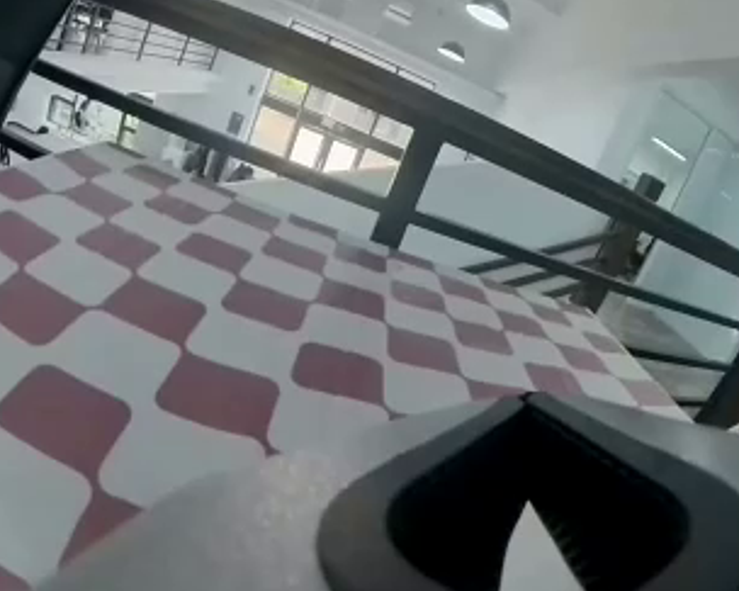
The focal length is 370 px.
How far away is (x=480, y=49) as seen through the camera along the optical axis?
5.54 metres

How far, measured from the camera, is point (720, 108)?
251.2 cm

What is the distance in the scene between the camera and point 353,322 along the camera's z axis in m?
0.47

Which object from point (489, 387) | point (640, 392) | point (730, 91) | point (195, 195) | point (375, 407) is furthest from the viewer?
point (730, 91)

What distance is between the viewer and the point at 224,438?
28.4cm

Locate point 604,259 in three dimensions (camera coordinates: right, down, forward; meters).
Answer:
(1.754, -0.232, 2.405)

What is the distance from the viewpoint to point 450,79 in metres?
6.07

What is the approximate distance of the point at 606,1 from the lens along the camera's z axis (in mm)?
2855

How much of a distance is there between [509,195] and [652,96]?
8.000 ft

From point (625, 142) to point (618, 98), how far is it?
1.631 ft

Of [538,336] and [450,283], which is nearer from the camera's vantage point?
[538,336]

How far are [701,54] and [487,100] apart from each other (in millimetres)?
4961

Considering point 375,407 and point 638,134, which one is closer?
point 375,407

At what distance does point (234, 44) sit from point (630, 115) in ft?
12.47

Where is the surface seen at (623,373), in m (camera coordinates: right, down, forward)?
(0.411, 0.151, 0.524)

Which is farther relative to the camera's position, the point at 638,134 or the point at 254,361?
the point at 638,134

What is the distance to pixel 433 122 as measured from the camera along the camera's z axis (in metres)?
0.66

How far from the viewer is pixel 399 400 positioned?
0.37 metres

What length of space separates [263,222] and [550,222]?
7.143 feet

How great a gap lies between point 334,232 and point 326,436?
0.43m

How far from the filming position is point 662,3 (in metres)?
1.90

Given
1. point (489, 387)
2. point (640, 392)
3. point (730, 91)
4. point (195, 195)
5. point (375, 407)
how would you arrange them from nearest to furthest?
point (375, 407), point (489, 387), point (640, 392), point (195, 195), point (730, 91)

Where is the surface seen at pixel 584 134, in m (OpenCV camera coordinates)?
(2.329, -1.796, 3.360)
